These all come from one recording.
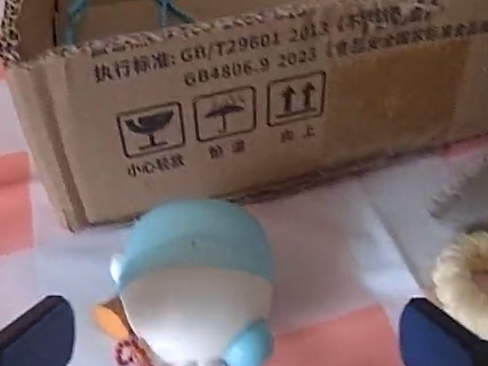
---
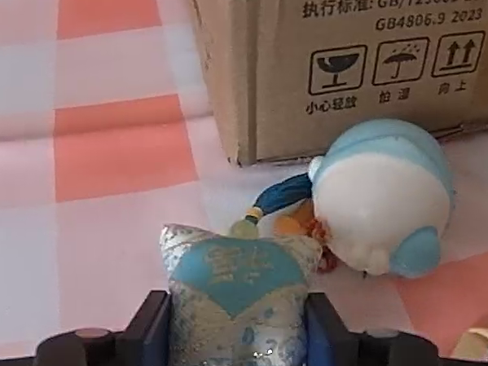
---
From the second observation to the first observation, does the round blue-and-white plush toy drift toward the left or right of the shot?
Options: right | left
left
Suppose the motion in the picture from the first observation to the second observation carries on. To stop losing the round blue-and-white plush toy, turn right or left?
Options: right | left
right
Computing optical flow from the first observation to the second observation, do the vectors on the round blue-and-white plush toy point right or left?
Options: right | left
right
